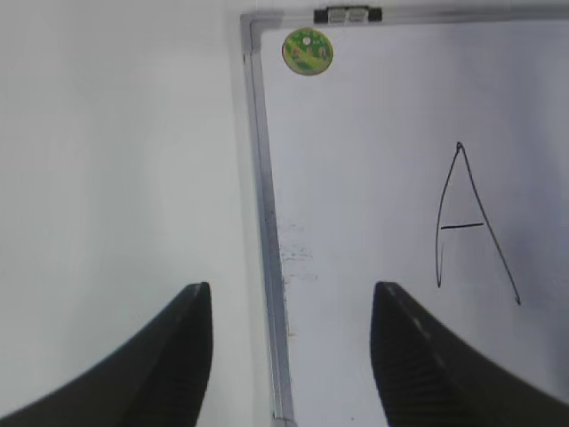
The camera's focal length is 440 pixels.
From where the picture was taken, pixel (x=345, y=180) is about 43 centimeters away.
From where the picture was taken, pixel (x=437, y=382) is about 7 centimeters away.
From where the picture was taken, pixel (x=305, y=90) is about 45 centimeters away.
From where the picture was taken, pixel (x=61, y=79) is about 44 centimeters away.
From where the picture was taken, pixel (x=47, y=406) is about 7 centimeters away.
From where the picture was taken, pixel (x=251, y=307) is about 41 centimeters away.
